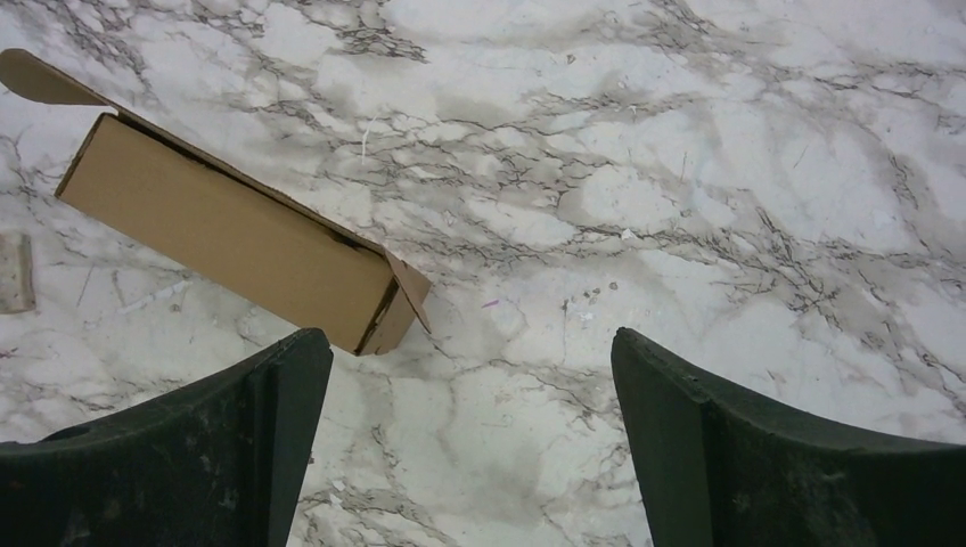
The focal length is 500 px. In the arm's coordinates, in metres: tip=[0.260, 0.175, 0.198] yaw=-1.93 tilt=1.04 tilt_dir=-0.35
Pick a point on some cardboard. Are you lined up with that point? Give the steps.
Cardboard: at (142, 181)
Going straight down, the gripper lands at: (483, 350)
Offset right in the picture ≈ -0.171 m
Offset up in the picture ≈ 0.083 m
Picture right, in the arm's axes = (cos(yaw), sin(yaw)) = (cos(-1.93), sin(-1.93)) = (-0.352, -0.936)
Picture up, in the arm's axes = (-sin(yaw), cos(yaw)) = (0.936, -0.352)
Move = offset right × picture right + offset up × picture up = -0.171 × (-0.352, -0.936) + 0.083 × (0.936, -0.352) = (0.138, 0.131) m
New position = tip + move = (0.260, 0.175) + (0.138, 0.131) = (0.398, 0.306) m
Distance to move = √(0.138² + 0.131²) = 0.190 m
Lined up (within 0.02 m)? 0.190 ≥ 0.02, so no
